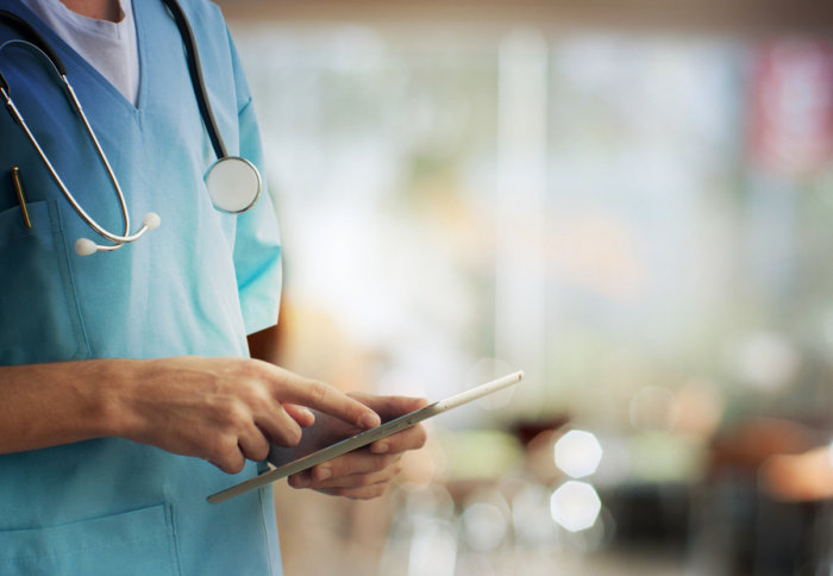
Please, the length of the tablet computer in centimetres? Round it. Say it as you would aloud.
Twenty-three centimetres
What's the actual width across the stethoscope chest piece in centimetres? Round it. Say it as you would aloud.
Four centimetres
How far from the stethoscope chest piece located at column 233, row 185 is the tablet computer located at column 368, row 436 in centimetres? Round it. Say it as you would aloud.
Twenty-two centimetres
